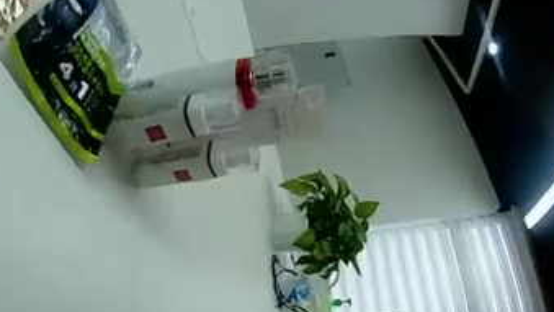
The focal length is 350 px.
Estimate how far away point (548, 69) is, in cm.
210.9
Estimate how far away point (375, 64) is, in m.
3.718
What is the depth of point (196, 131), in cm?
25.6
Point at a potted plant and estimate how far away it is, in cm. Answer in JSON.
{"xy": [332, 240], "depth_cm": 110.9}
